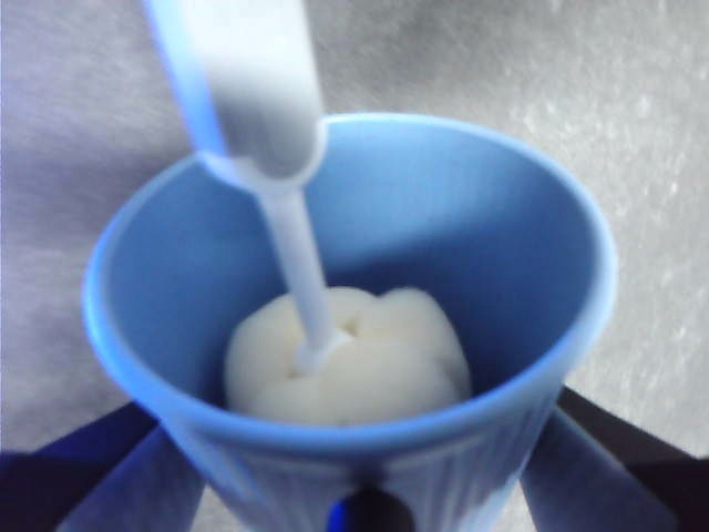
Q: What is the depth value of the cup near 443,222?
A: The cup near 443,222 sits about 4.4 in away.
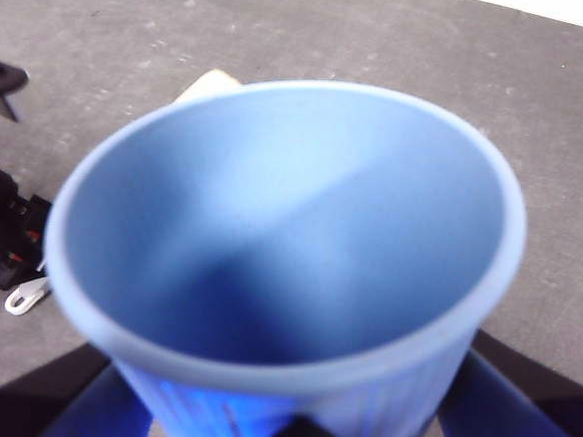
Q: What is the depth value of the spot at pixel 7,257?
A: The spot at pixel 7,257 sits about 12.9 in away.
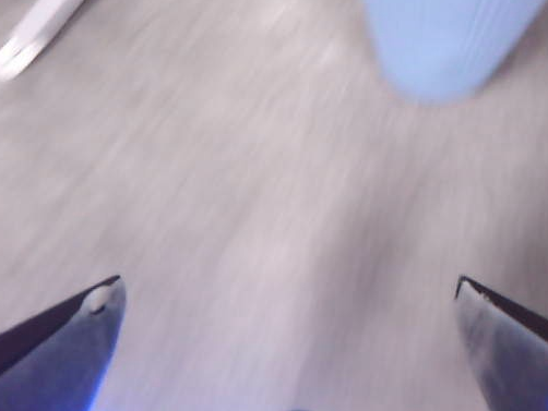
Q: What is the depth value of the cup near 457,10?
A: The cup near 457,10 sits about 6.6 in away.
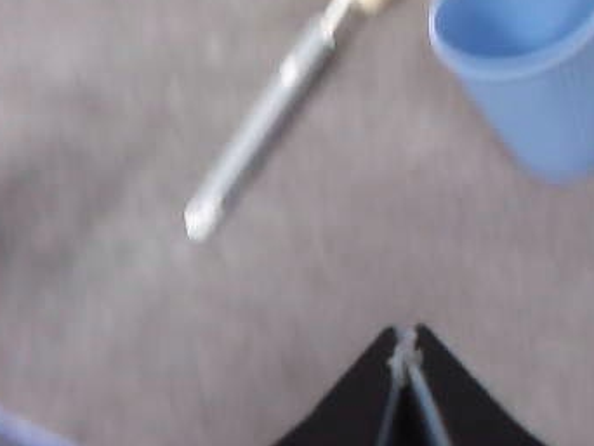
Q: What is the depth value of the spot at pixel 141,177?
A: The spot at pixel 141,177 sits about 21.9 in away.
